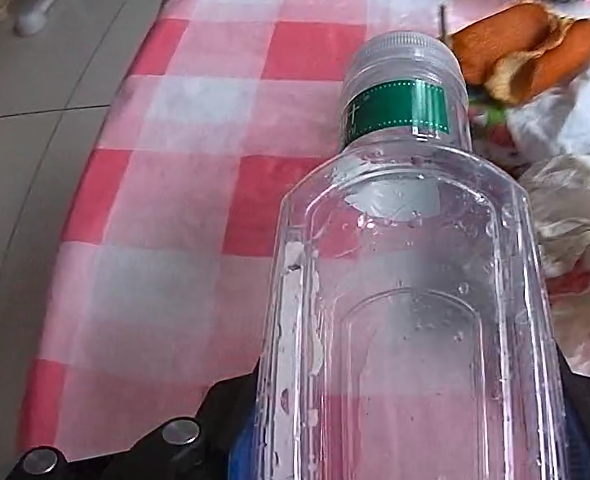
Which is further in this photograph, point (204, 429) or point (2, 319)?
point (2, 319)

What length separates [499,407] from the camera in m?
0.076

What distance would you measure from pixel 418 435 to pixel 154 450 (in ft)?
0.147

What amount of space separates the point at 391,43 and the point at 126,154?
0.495 ft

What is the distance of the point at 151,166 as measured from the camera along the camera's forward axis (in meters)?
0.238

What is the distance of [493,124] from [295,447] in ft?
0.518

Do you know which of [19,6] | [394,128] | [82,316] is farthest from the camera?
[19,6]

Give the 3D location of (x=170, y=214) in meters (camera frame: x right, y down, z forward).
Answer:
(-0.057, -0.011, 0.222)

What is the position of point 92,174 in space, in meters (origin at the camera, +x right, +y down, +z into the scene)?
(-0.103, -0.031, 0.238)

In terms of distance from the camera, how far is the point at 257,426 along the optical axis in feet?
0.285

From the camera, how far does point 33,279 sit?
73.3cm

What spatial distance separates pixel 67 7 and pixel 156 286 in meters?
1.281

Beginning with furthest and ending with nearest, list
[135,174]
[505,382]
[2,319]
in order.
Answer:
[2,319], [135,174], [505,382]

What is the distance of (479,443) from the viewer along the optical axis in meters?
0.073

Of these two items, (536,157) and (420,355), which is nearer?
(420,355)

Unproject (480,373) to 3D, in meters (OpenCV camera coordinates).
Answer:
(0.030, 0.023, 0.079)

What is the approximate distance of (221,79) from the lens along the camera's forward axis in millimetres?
269

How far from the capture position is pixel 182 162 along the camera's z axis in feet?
0.780

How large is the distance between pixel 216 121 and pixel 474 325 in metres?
0.197

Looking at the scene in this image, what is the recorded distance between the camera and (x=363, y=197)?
0.347 feet

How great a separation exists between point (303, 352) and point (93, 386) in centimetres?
12.8

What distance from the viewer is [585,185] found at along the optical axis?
0.528 ft
